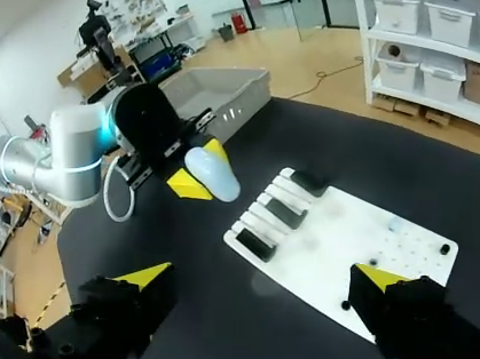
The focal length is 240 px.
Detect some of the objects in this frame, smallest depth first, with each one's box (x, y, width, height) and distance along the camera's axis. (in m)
white plastic board: [223, 168, 235, 175]; 0.307 m
gray plastic bin: [162, 69, 108, 74]; 0.468 m
white storage box: [420, 54, 46, 48]; 1.071 m
white storage box: [377, 45, 42, 46]; 1.327 m
brown cardboard box: [372, 95, 24, 17]; 1.563 m
red fire extinguisher: [231, 14, 16, 20]; 3.723 m

